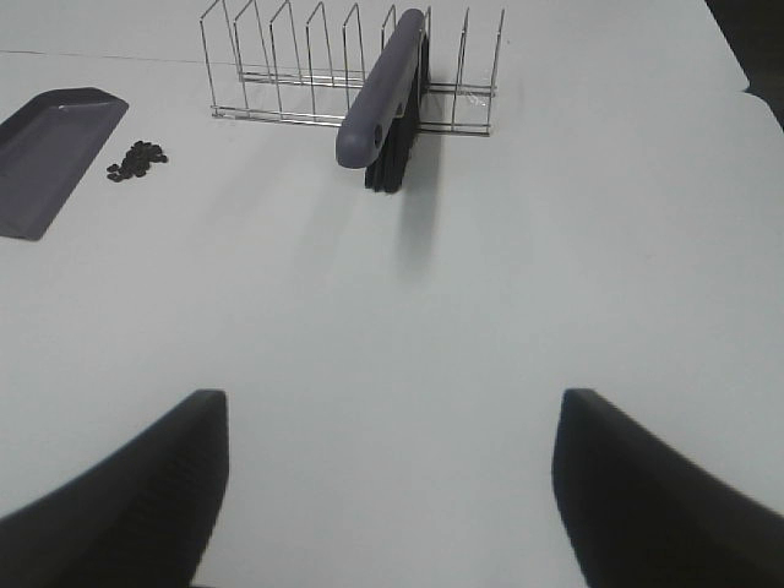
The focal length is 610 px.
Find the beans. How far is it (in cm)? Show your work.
Location: (139, 161)
Opposite edges: (108, 178), (159, 147)
Size in the image = √((159 − 108)² + (178 − 147)²) = 60 px
Physical size ≈ 6.0 cm
Depth = focal length × physical size / size in the image = 610 × 6.0 / 60 = 61.0 cm
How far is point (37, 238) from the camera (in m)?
0.529
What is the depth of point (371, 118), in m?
0.415
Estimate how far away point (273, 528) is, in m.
0.358
